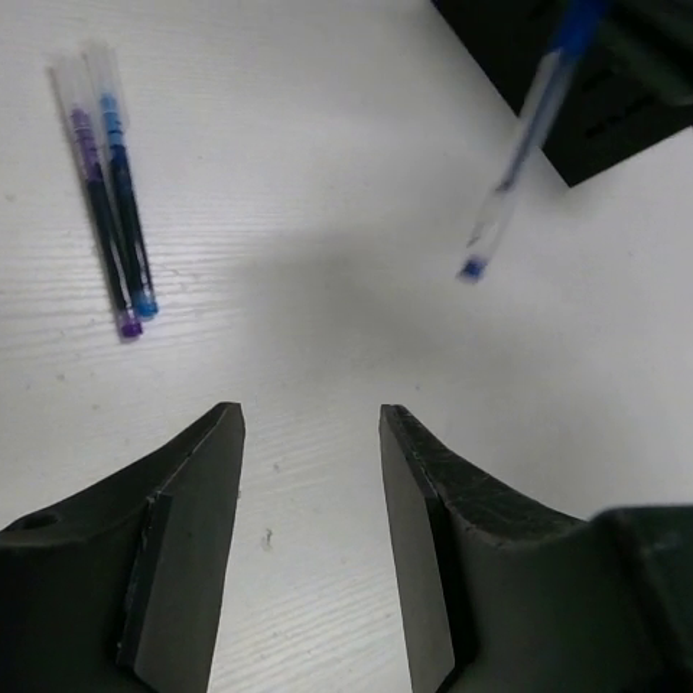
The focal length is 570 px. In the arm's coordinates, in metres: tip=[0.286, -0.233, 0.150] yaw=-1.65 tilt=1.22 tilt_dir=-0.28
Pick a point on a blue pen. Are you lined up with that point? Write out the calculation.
Blue pen: pixel (101, 61)
Going straight down, the gripper lands at: (177, 459)
Offset right in the picture ≈ -0.056 m
Offset up in the picture ≈ 0.197 m
Picture right, in the arm's axes = (cos(yaw), sin(yaw)) = (cos(-1.65), sin(-1.65)) = (-0.079, -0.997)
Picture up, in the arm's axes = (-sin(yaw), cos(yaw)) = (0.997, -0.079)
Move = offset right × picture right + offset up × picture up = -0.056 × (-0.079, -0.997) + 0.197 × (0.997, -0.079) = (0.201, 0.040) m
New position = tip + move = (0.286, -0.233) + (0.201, 0.040) = (0.487, -0.193) m
Length of the move = √(0.201² + 0.040²) = 0.205 m
Lined up (within 0.02 m)? 0.205 ≥ 0.02, so no
